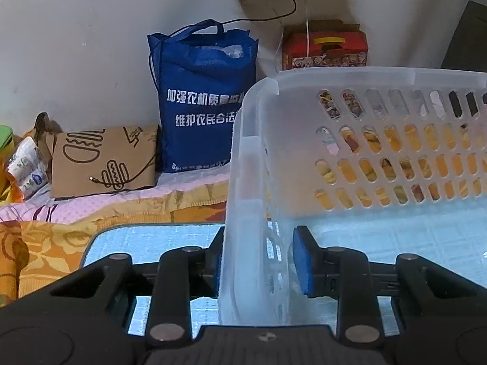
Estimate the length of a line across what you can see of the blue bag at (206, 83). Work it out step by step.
Real span ≈ 37.9 cm
Edge pixels: (200, 22), (216, 165)
Span in the image = √((216 - 200)² + (165 - 22)²) = 144 px
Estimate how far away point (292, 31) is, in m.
0.901
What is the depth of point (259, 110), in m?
0.175
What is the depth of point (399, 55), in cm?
106.7
